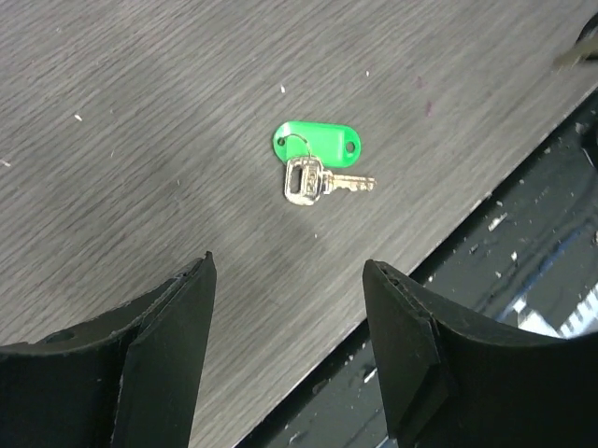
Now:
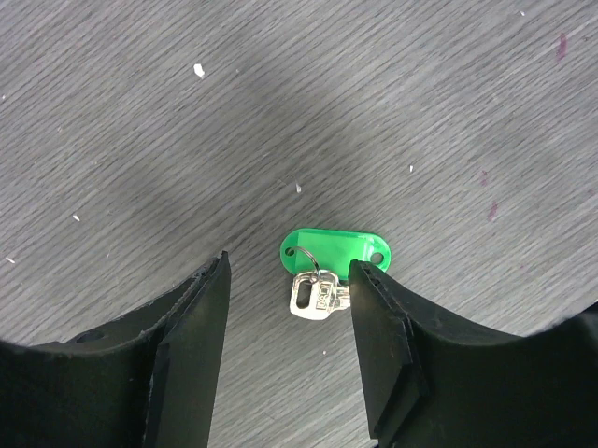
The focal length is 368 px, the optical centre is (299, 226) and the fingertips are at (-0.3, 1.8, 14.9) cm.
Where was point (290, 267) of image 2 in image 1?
[282, 155]
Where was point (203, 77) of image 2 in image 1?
out of view
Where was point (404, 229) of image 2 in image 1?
[367, 123]
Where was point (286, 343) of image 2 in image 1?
[283, 229]
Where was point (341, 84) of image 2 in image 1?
[309, 3]
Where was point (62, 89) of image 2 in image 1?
out of view
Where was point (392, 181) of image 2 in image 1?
[355, 83]
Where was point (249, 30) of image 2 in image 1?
out of view
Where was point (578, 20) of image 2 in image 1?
out of view
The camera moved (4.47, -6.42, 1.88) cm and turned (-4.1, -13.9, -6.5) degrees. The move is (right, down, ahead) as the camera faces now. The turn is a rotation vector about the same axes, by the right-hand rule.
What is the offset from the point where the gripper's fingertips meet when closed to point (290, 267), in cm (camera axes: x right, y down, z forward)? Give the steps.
In image 1: (282, 155)
Lens distortion: small
Corrected for the turn = (282, 155) rotated by (4.1, 13.9, 6.5) degrees = (383, 129)
Parallax in y = 129 - 267 = -138 px
Pixels from centre = 129 - 226 = -97 px
Depth = (focal length × move down - pixels from centre × move ahead) / parallax = (368 × (-6.42) - (-97) × 1.88) / (-138) = (-2362.56 - (-182.36)) / (-138) = -2180.2 / (-138) = 15.8 cm
Right of the camera = (x - centre x) × depth / focal length = (290 - 299) × 15.8 / 368 = -0.4 cm
Down from the camera = (y - centre y) × depth / focal length = (267 - 226) × 15.8 / 368 = 1.8 cm
From the fingertips = (right, down, depth) - fingertips = (-0.4, 1.8, 15.8) - (-0.3, 1.8, 14.9) = (-0.1, 0.0, 0.9) cm
Between the fingers? maybe
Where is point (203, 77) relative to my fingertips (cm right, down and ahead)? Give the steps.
In image 1: out of view, so can't triangulate
Depth by eye ≈ 14.6 cm
Right of the camera = (x - centre x) × depth / focal length = (203 - 299) × 14.6 / 368 = -3.8 cm
Down from the camera = (y - centre y) × depth / focal length = (77 - 226) × 14.6 / 368 = -5.9 cm
From the fingertips = (right, down, depth) - fingertips = (-3.8, -5.9, 14.6) - (-0.3, 1.8, 14.9) = (-3.5, -7.7, -0.3) cm
Between the fingers? no
